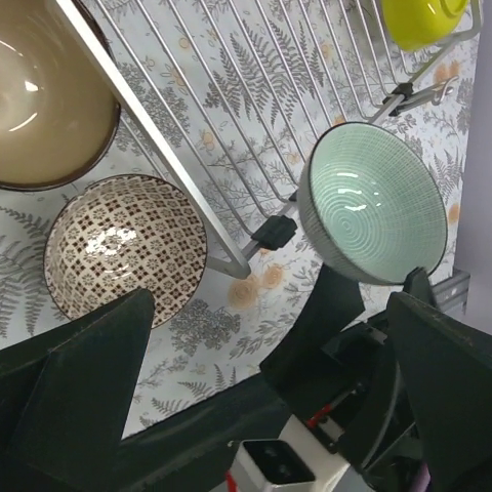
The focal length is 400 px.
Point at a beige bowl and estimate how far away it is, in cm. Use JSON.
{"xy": [129, 235], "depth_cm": 32.8}
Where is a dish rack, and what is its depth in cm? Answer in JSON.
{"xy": [273, 72], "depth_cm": 39.9}
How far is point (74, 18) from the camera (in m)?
0.20
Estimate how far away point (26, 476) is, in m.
0.08
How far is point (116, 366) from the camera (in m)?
0.12
